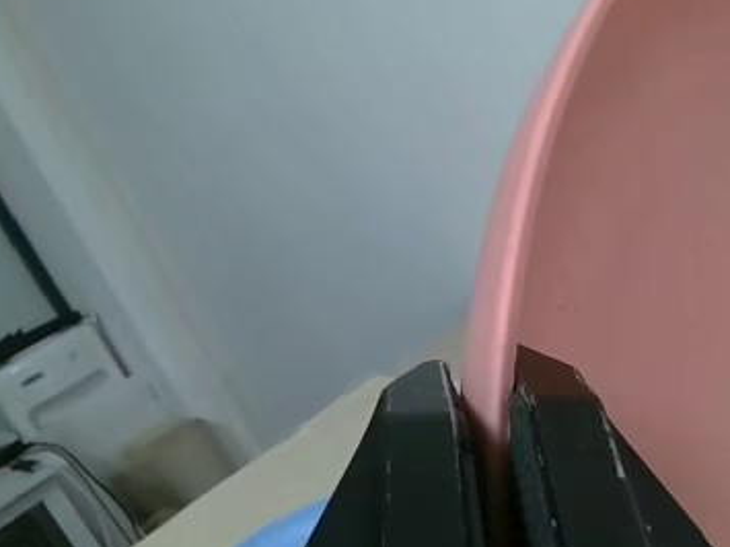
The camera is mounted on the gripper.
Looking at the spot at x=580, y=463 and the spot at x=691, y=54, the camera sits closer to the spot at x=580, y=463.
Comparing the spot at x=272, y=535 with the spot at x=424, y=473, the nearer to the camera is the spot at x=424, y=473.
As far as I can tell, the spot at x=395, y=517 is six centimetres from the camera.
